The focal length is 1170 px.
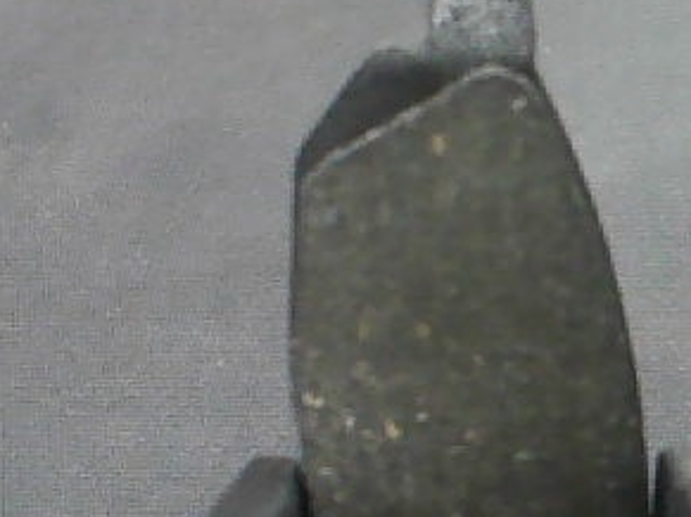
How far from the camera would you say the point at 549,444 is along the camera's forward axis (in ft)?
0.377

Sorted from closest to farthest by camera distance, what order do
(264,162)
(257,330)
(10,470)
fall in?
(10,470) < (257,330) < (264,162)

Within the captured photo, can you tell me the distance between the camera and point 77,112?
63.2 centimetres

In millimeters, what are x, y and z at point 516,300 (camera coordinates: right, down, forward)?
(17, 4, 118)

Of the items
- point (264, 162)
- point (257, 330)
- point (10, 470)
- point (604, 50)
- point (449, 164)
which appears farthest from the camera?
point (604, 50)

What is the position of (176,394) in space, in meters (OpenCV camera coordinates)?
(-0.064, 0.052, 0.462)

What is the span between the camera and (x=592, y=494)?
0.377 feet

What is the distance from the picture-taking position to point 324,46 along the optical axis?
26.61 inches

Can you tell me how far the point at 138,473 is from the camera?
0.433 metres

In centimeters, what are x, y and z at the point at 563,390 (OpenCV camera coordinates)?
(2.2, 1.3, 11.6)

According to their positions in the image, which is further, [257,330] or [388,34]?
[388,34]

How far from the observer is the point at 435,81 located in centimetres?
11.9

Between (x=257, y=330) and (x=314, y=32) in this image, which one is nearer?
(x=257, y=330)

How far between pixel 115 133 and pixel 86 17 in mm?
136

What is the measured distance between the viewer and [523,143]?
4.61 inches

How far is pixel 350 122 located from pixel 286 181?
1.468 feet

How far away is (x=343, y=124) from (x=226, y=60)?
0.555 m

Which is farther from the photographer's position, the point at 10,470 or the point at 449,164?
the point at 10,470

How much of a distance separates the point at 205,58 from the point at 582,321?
0.577m

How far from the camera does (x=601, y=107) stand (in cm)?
60.7

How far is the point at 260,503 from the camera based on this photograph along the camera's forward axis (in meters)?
0.106

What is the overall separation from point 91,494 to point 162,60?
31.2 centimetres
